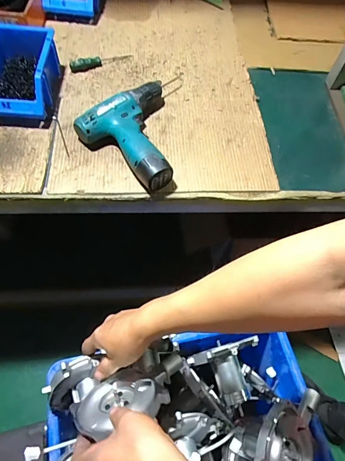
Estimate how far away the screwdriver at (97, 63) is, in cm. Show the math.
Opposite edges: (69, 65), (132, 57)
Actual size parallel to the image plane ~ 12.4 cm
Apparent size = sqrt((132 - 69)**2 + (65 - 57)**2) = 64 px
Focal length ~ 320 px
Depth = focal length * actual size / apparent size = 320 * 12.4 / 64 = 62.0 cm
